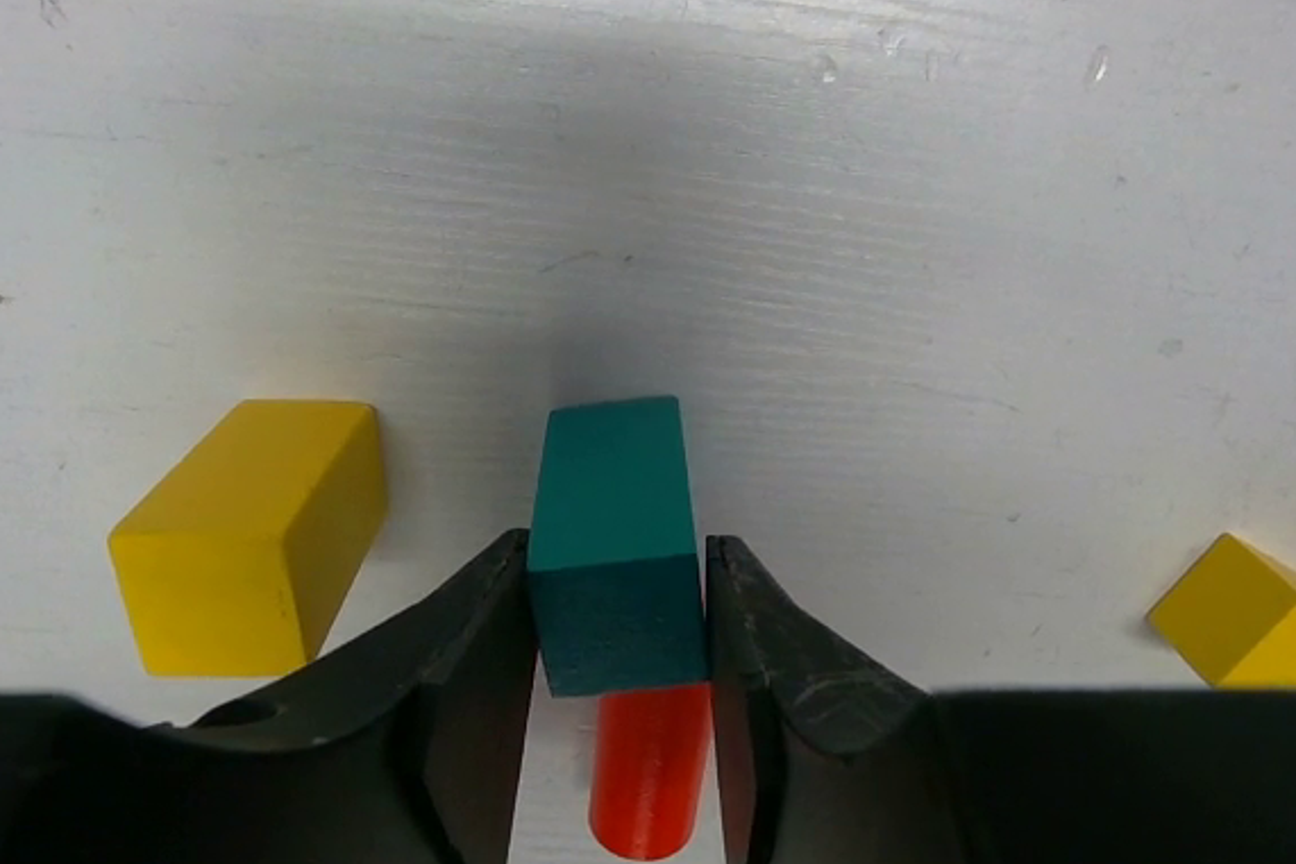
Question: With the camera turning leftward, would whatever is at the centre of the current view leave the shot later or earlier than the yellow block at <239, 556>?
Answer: earlier

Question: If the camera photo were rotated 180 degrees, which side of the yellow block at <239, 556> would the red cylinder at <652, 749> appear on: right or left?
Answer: left

